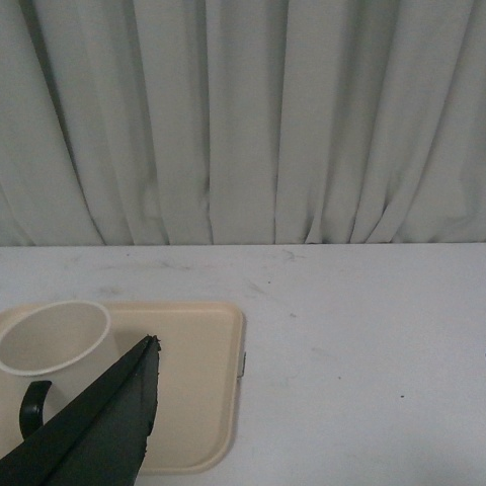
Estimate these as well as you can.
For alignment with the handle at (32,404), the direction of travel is left.
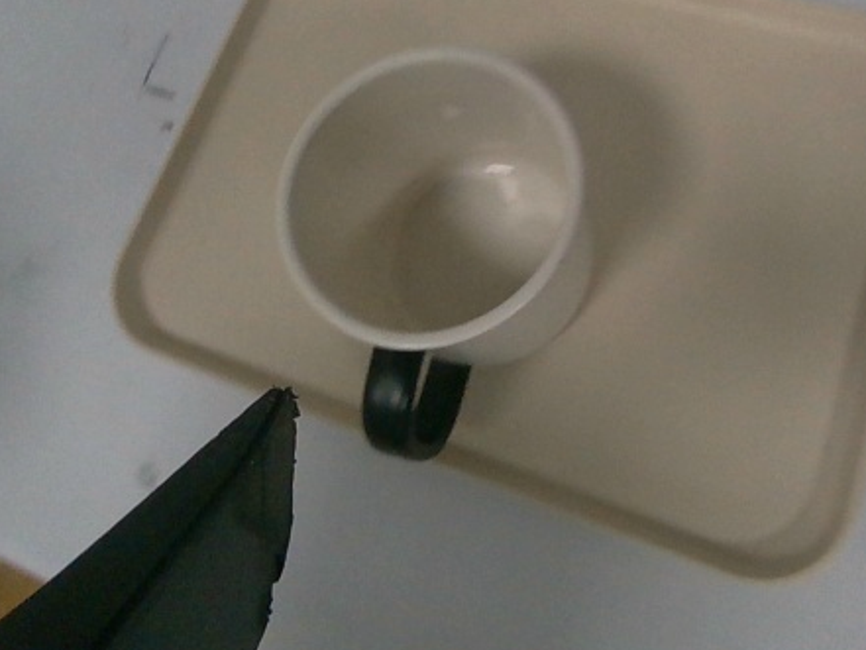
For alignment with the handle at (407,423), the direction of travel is left.
